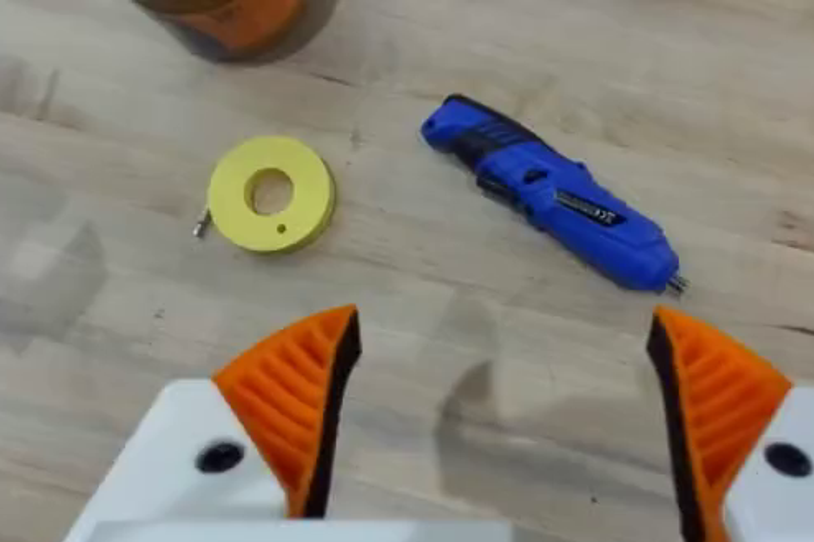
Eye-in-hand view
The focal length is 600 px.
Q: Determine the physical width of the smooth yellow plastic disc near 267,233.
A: 9.2 cm
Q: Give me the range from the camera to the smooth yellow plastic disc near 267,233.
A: 43.6 cm
